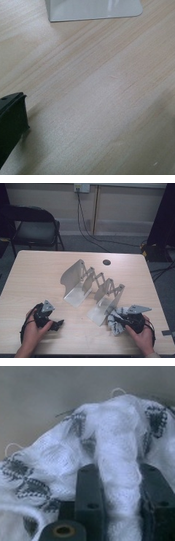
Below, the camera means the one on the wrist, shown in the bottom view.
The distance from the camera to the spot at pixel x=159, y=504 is 7.4 centimeters.
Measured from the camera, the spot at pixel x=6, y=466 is 10.4 centimeters away.
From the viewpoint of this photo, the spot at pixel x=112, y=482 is 8.9 centimeters away.
